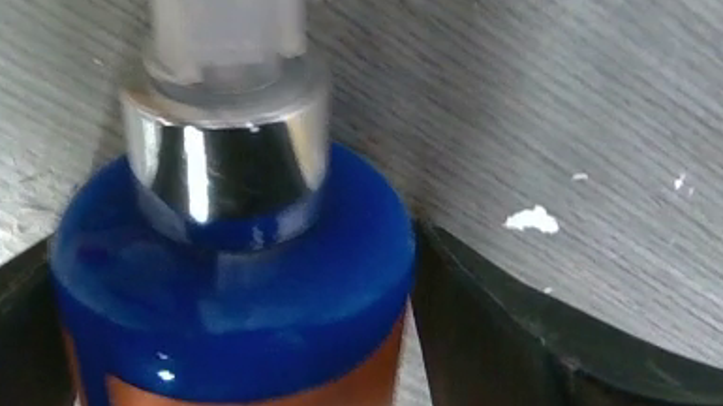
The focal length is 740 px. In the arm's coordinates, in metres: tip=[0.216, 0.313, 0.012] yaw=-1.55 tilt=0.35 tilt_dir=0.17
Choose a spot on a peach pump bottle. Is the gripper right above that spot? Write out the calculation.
Peach pump bottle: pixel (231, 264)
Spot straight below the gripper: (251, 239)
Error right in the image ≈ 0.000 m
Error up in the image ≈ 0.024 m (measured in the arm's xy plane; from this camera angle, the point appears below the landing spot)
Image right, in the arm's axes = (cos(yaw), sin(yaw)) = (cos(-1.55), sin(-1.55)) = (0.021, -1.000)
Image up, in the arm's axes = (-sin(yaw), cos(yaw)) = (1.000, 0.021)
Move = error right × image right + error up × image up = 0.000 × (0.021, -1.000) + 0.024 × (1.000, 0.021) = (0.024, 0.001) m
Target = tip + move = (0.216, 0.313) + (0.024, 0.001) = (0.240, 0.314) m
Length of the move = √(0.024² + 0.001²) = 0.024 m
Lined up (within 0.02 m)? 0.024 ≥ 0.02, so no
